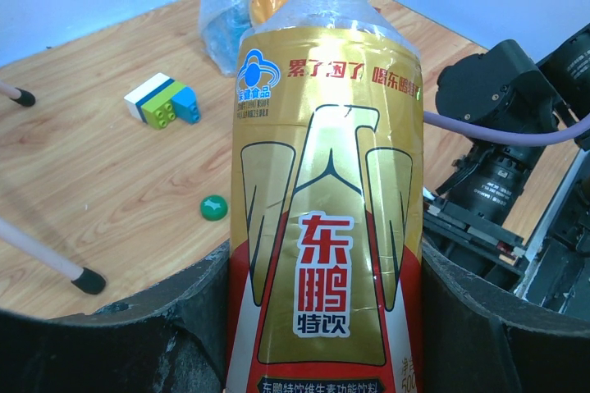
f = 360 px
the yellow label length: 8.6 cm
gripper opening for the yellow label: 5.6 cm
the yellow label depth (from camera): 9.3 cm
